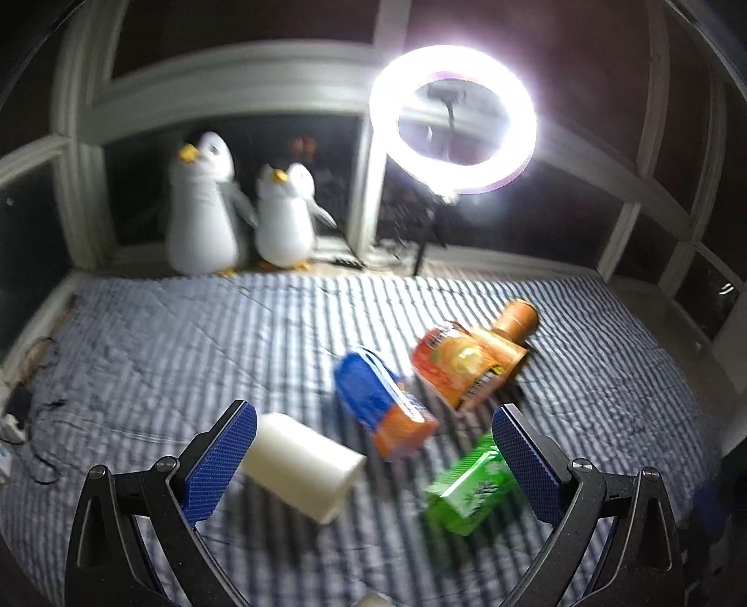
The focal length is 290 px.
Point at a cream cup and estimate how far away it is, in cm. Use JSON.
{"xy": [304, 471], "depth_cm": 20.3}
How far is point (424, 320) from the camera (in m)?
0.486
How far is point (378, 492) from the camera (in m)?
0.257
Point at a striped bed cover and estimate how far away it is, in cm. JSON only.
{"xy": [164, 364], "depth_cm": 32.7}
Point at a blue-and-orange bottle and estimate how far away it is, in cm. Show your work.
Pixel: (382, 405)
Edges: (359, 421), (398, 386)
Apparent span = sqrt((398 - 359)^2 + (421 - 386)^2) = 52 px
Actual span ≈ 5.5 cm
Distance = focal length * actual span / apparent span = 290 * 5.5 / 52 = 30.7 cm
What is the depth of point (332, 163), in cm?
54.3
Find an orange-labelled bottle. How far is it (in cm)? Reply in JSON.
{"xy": [460, 368], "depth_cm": 31.1}
